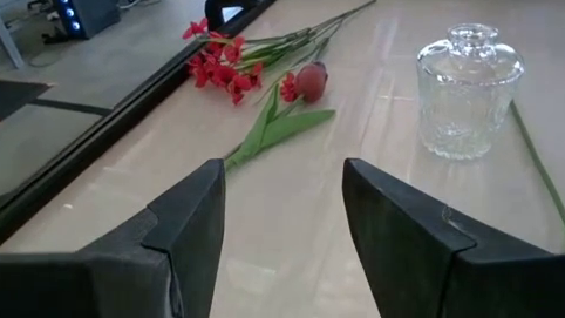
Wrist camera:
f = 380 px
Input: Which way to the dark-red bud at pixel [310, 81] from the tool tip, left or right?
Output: right
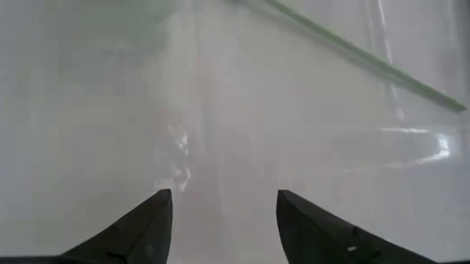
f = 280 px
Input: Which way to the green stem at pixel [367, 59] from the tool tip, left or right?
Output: right
